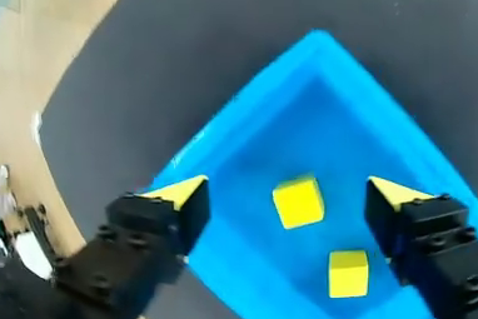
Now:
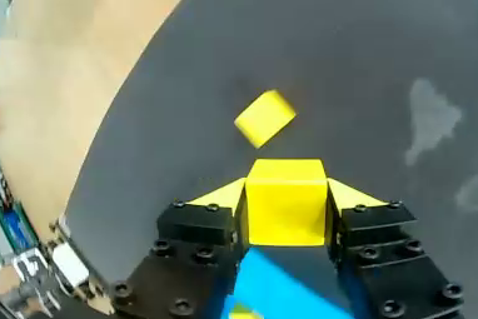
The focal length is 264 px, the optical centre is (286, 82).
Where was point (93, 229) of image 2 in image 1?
[78, 110]
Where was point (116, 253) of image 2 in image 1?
[100, 140]
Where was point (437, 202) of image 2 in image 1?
out of view
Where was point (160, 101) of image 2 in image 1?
out of view
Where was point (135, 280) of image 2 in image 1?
on the gripper
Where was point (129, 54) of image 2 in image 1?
hidden
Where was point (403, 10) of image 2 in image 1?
out of view
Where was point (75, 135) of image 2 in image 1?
hidden
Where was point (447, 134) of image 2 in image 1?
out of view
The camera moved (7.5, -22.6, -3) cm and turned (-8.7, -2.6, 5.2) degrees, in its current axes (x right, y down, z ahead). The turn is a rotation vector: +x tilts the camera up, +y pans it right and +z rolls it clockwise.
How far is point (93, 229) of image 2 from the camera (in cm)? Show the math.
Same point in image 1: (78, 110)
Lens distortion: too large to triangulate
Estimated depth ~ 29.9 cm
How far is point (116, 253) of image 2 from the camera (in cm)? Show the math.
Same point in image 1: (100, 140)
Lens distortion: too large to triangulate
Estimated depth ~ 29.0 cm
